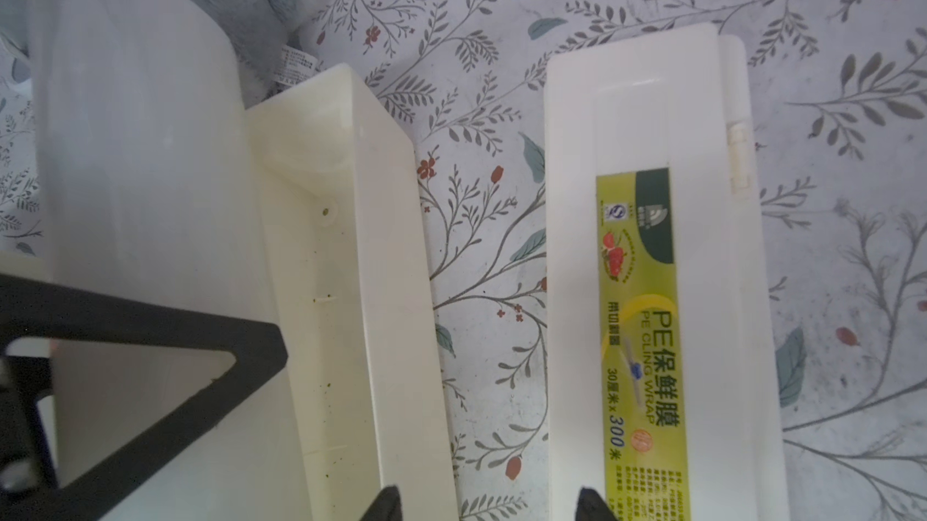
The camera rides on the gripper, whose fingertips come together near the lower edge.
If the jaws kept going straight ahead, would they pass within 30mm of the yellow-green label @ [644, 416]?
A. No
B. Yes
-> A
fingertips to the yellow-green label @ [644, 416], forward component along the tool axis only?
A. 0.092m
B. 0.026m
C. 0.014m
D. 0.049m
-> D
